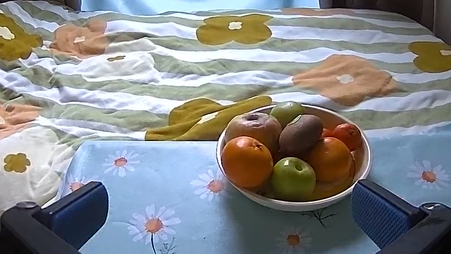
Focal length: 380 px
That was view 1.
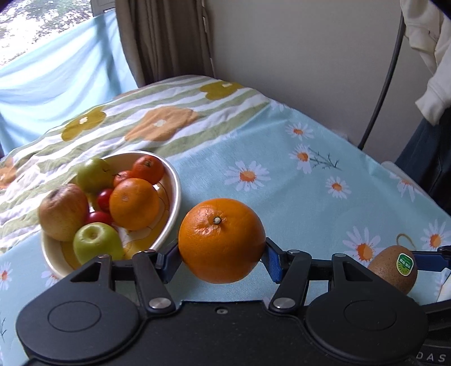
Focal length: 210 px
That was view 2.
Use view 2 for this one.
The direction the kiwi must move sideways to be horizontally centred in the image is left.
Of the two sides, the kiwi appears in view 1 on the right.
